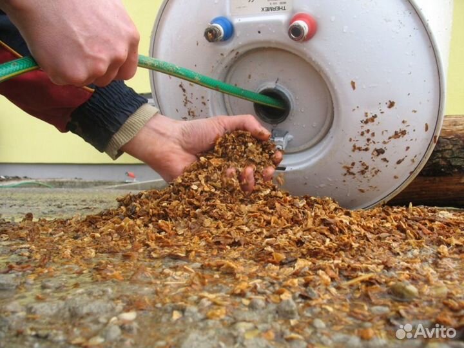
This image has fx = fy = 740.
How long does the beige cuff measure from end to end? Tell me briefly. Approximately 3.7 inches.
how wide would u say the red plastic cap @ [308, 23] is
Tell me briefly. Approximately 1.5 inches.
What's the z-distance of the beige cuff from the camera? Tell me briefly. Around 42.0 inches.
